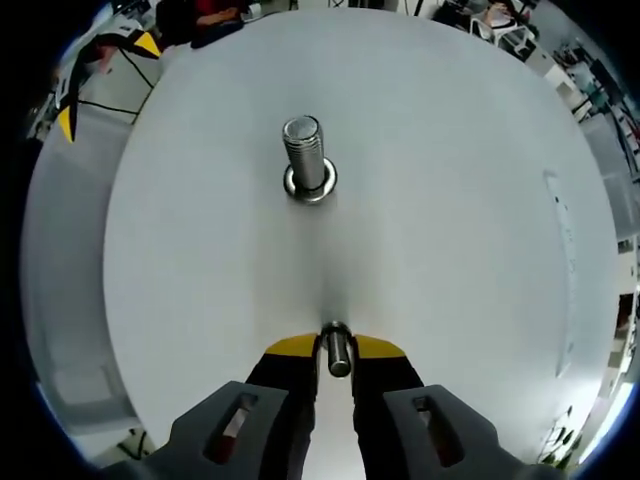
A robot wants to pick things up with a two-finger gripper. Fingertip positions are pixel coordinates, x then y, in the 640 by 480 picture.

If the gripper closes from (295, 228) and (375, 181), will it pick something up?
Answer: No

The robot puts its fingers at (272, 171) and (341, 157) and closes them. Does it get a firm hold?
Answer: Yes

